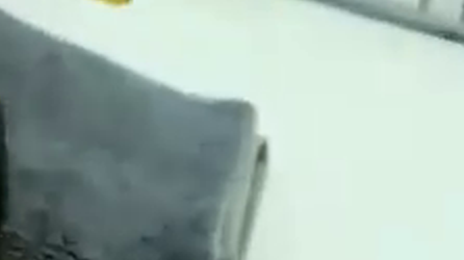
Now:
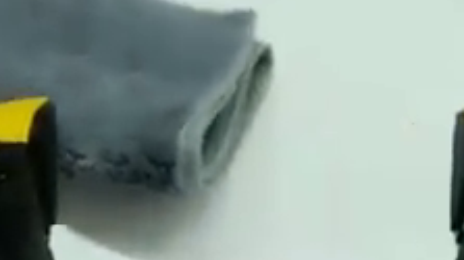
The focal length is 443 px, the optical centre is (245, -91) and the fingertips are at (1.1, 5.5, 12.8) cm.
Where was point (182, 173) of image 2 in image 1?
out of view
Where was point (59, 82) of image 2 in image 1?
[45, 162]
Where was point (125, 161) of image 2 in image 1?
out of view
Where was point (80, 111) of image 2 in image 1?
[80, 203]
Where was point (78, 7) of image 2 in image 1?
[59, 76]
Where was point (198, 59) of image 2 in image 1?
[200, 151]
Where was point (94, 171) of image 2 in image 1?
out of view
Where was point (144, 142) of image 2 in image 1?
[163, 248]
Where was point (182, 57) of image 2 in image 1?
[182, 147]
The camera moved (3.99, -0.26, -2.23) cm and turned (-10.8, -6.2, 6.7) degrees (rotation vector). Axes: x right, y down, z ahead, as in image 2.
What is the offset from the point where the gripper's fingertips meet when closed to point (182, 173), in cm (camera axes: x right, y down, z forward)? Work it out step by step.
In image 1: out of view, so can't triangulate
Estimated depth ≈ 14.3 cm
Right of the camera ≈ -2.4 cm
Down from the camera ≈ 9.9 cm
From the fingertips = (right, down, depth) - fingertips = (-2.4, 9.9, 14.3) - (1.1, 5.5, 12.8) = (-3.5, 4.4, 1.5) cm
If I closed now, would that point be between the fingertips? no
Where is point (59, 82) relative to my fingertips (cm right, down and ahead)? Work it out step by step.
In image 1: (45, 162)
Lens distortion: large, but it mostly cancels out here
Corrected for the turn = (45, 162) rotated by (10.8, 6.2, -6.7) degrees = (136, 70)
Shift in x = 136 - 59 = 77 px
Pixels from centre = 136 - 245 = -109 px
Depth = (focal length · move right - pixels from centre · move ahead) / shift = (443 · 3.99 - (-109) · (-2.23)) / 77 = (1767.57 - 243.07) / 77 = 1524.5 / 77 = 19.8 cm
Right of the camera ≈ -9.5 cm
Down from the camera ≈ 8.8 cm
From the fingertips = (right, down, depth) - fingertips = (-9.5, 8.8, 19.8) - (1.1, 5.5, 12.8) = (-10.6, 3.3, 7.0) cm
If I closed now, would that point be between the fingertips? no
